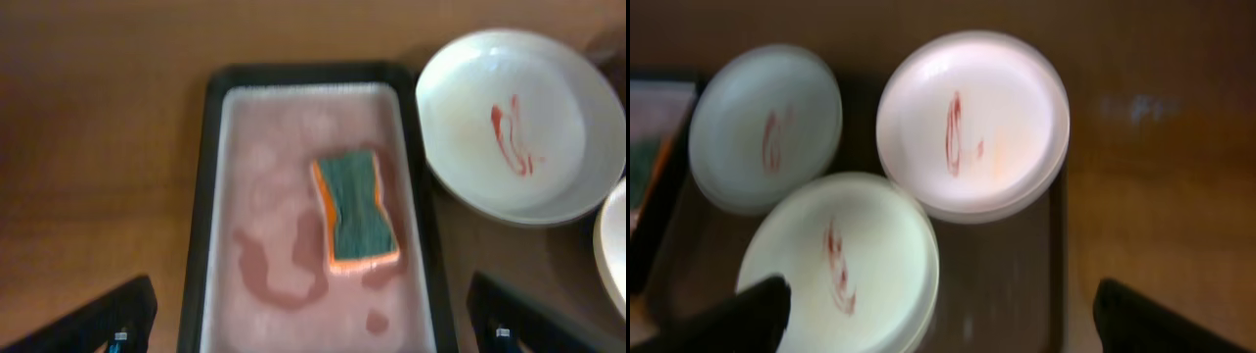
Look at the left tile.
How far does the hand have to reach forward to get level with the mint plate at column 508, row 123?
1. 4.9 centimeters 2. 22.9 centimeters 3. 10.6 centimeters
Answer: 2. 22.9 centimeters
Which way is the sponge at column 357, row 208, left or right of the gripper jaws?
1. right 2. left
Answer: 1. right
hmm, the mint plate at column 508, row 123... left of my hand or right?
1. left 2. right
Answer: 2. right
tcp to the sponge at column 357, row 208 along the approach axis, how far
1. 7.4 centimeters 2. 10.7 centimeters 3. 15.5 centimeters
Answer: 3. 15.5 centimeters
